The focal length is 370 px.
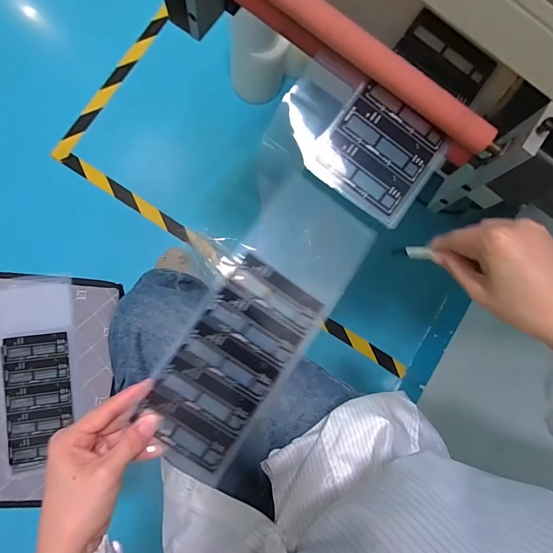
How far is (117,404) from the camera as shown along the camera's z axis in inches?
12.17

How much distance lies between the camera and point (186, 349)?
320mm

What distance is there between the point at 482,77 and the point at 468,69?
1.5cm

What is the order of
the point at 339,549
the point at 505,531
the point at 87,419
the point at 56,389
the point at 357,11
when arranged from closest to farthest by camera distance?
1. the point at 505,531
2. the point at 339,549
3. the point at 87,419
4. the point at 357,11
5. the point at 56,389

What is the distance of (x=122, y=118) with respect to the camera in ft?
3.543

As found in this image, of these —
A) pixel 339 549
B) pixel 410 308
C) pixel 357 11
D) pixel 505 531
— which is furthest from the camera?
pixel 410 308

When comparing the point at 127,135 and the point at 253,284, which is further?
the point at 127,135

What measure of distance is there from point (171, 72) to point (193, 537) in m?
1.114

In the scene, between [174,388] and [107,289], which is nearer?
[174,388]

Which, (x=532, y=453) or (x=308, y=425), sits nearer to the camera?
(x=308, y=425)

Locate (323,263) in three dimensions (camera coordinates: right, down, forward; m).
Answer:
(0.141, -0.037, 1.107)

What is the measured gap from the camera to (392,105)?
34.6 cm

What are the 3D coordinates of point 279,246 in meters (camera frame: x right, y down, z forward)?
(0.010, -0.088, 1.133)

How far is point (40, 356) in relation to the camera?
0.549m

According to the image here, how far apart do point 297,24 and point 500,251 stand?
0.853 ft

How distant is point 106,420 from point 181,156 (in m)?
0.935

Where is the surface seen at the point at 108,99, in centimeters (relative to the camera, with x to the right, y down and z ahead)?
(-46.5, -48.6, 106.5)

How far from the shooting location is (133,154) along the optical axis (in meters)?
1.084

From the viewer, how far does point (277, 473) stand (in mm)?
392

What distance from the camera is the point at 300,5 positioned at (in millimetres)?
328

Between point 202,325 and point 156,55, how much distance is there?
3.400 ft

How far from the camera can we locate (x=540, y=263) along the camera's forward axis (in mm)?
252

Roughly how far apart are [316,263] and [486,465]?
2.144 feet
